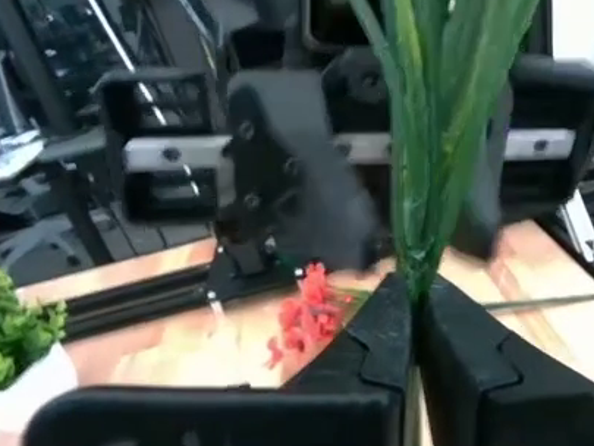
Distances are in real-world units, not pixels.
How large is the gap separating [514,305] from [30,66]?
0.929 meters

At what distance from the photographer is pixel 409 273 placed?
10.0 cm

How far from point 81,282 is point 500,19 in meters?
0.771

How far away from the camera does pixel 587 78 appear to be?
0.545 ft

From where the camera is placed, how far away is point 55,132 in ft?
3.272

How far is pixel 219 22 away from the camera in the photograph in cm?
35.3

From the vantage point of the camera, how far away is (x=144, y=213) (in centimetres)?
18.4

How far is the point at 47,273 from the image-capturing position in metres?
2.472

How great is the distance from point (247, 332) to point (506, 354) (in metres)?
0.502

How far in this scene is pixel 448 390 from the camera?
0.075 meters

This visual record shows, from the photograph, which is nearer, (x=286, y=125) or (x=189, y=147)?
(x=286, y=125)

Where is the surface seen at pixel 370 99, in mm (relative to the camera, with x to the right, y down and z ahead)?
(28, -47, 177)

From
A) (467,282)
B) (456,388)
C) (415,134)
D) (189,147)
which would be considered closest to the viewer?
(456,388)

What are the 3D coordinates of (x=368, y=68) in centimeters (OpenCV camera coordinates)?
(2.7, -5.8, 17.5)

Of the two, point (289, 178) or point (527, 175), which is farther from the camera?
point (527, 175)

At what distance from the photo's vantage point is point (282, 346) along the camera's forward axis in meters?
0.480

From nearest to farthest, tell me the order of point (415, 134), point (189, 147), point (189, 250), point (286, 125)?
point (415, 134)
point (286, 125)
point (189, 147)
point (189, 250)

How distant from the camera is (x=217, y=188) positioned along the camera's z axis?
0.612 feet

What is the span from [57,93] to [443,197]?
3.355 feet

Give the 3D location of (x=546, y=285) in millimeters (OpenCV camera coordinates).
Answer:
(264, 66, 472)

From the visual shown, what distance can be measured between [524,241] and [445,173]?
1.702 ft

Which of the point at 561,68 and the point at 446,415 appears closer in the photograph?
the point at 446,415
